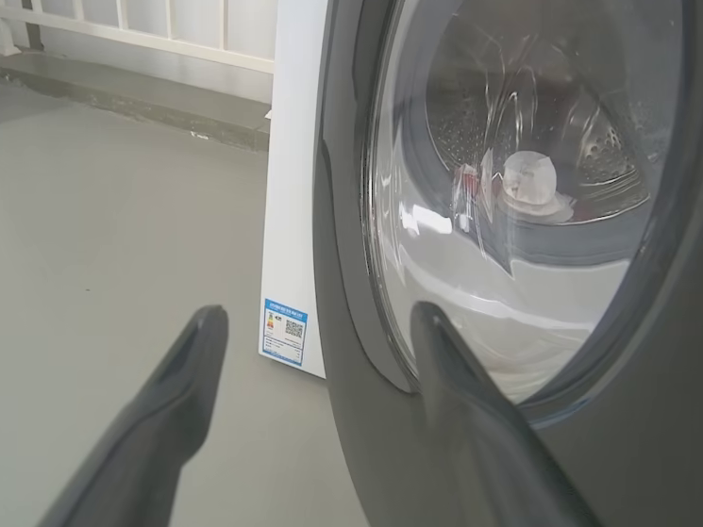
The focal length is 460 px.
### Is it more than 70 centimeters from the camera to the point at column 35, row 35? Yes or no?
yes

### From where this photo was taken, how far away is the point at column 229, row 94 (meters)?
1.476 meters

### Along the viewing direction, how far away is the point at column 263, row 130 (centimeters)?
131.2 centimeters

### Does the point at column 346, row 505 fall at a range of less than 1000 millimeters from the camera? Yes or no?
yes

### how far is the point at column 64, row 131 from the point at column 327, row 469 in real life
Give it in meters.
1.295 meters

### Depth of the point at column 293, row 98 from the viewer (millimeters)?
494 millimeters

